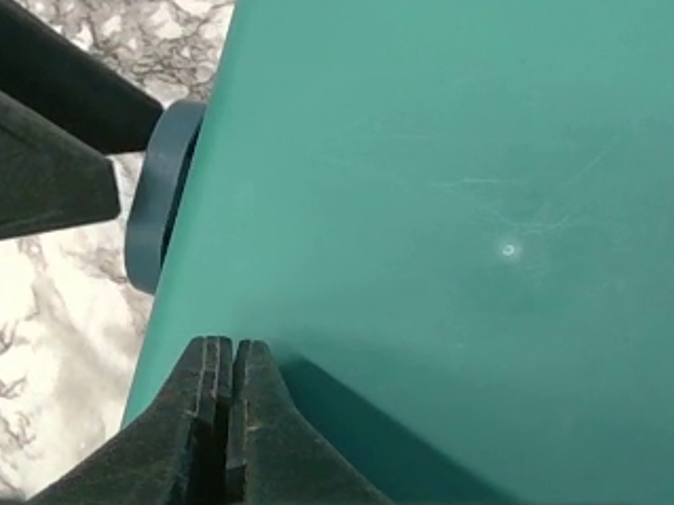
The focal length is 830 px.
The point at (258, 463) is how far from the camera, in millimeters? 87
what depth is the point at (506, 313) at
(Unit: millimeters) 138
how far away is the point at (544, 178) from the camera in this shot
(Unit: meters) 0.138
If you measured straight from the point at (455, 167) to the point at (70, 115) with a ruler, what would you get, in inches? 4.9
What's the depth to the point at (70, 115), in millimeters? 224
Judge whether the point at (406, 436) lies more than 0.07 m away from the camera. yep
